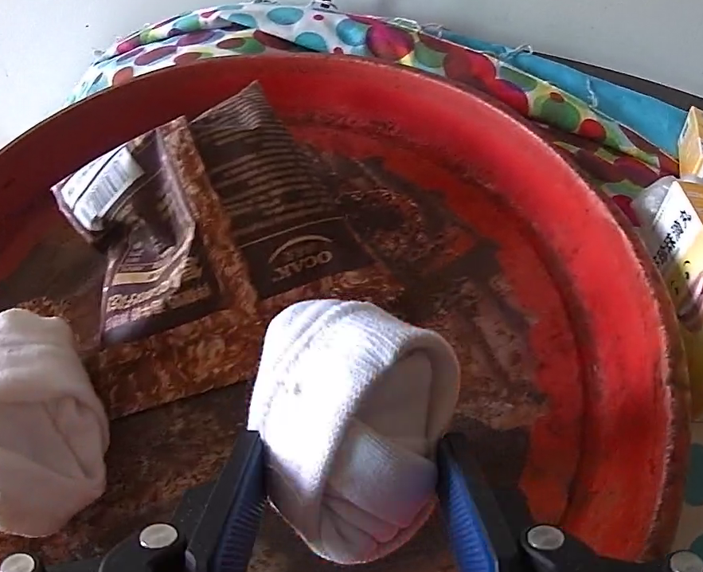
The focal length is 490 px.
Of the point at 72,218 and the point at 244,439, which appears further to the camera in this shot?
the point at 72,218

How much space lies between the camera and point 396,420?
106 mm

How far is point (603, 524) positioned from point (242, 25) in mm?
335

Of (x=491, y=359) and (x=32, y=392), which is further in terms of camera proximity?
(x=491, y=359)

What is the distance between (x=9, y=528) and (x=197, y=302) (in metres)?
0.096

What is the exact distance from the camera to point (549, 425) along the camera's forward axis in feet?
0.512

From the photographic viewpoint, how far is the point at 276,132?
0.604 ft

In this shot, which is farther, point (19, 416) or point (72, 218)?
point (72, 218)

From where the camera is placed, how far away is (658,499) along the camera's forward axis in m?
0.103

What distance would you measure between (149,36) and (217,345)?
266mm

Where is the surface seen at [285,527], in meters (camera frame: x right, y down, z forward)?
(-0.020, 0.074, 0.136)

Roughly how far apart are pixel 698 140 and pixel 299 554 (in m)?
0.284

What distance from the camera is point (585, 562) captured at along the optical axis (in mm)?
65

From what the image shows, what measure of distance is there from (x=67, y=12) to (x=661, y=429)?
54.2 cm

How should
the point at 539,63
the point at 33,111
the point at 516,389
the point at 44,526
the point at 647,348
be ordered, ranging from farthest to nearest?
the point at 33,111, the point at 539,63, the point at 516,389, the point at 647,348, the point at 44,526

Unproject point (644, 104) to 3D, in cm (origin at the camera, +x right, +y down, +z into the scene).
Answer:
(20.4, -13.0, 28.1)

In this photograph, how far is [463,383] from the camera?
0.549 ft

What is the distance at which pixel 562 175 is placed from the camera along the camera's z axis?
190 millimetres

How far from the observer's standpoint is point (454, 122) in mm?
231

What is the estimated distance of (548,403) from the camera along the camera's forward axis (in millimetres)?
161

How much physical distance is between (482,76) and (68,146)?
0.244 m

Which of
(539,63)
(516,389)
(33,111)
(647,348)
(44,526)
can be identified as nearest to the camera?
(44,526)

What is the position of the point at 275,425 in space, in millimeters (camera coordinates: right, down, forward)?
(-17, 31, 106)
